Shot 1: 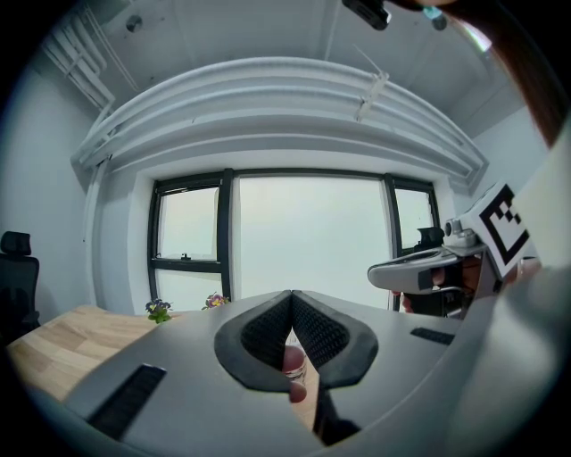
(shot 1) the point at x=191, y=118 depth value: 0.69 m.
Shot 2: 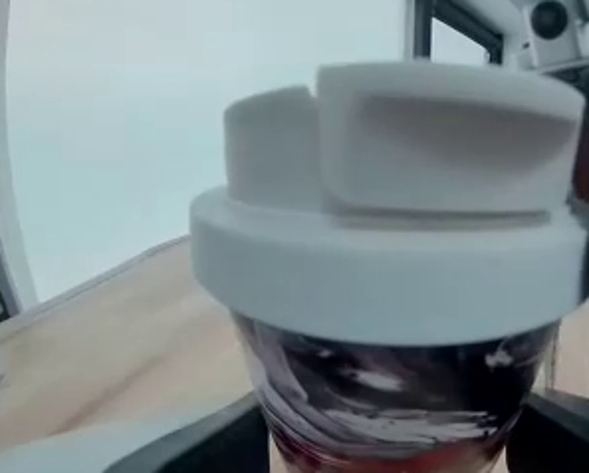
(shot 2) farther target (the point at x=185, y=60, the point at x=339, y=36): The point at x=339, y=36.
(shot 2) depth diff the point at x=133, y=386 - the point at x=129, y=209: -0.66 m.
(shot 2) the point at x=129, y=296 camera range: 0.42 m.
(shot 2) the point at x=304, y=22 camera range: 1.01 m.
